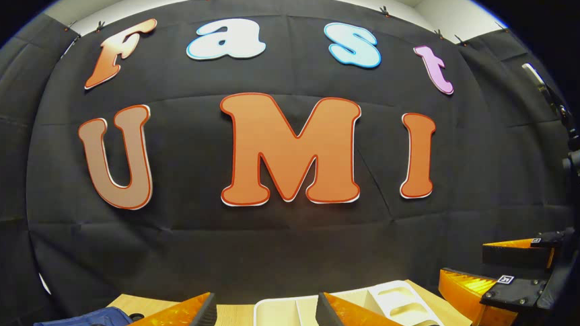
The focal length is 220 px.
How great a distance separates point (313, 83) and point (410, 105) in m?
0.312

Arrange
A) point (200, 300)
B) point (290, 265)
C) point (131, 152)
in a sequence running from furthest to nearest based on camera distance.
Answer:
point (290, 265) → point (131, 152) → point (200, 300)

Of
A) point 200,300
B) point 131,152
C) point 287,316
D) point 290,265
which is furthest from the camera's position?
point 290,265

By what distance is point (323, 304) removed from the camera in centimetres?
10.9

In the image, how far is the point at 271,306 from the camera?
13.16 inches

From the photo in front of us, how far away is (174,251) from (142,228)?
12.3 centimetres

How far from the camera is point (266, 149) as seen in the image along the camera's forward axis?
50.4 centimetres

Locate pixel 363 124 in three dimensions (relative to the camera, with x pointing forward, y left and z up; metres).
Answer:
(0.545, -0.198, 0.124)

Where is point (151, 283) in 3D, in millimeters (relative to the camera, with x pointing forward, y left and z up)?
(485, 454, -436)

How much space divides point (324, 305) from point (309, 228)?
0.443m

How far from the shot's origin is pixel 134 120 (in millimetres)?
416

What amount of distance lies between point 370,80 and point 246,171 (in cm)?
45.6

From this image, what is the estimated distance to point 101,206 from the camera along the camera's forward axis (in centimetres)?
45.1

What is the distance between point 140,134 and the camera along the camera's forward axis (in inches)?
16.44

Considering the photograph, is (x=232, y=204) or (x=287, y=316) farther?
(x=232, y=204)

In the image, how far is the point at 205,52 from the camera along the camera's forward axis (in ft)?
1.596

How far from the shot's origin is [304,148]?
1.697ft

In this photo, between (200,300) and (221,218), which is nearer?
(200,300)

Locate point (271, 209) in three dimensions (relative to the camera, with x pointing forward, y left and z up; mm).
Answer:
(519, 45, -131)

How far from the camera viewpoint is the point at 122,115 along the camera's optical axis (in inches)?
16.42

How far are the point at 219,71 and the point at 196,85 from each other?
0.071 m

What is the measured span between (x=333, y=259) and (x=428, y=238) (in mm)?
380

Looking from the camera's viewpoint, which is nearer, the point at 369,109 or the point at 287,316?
the point at 287,316
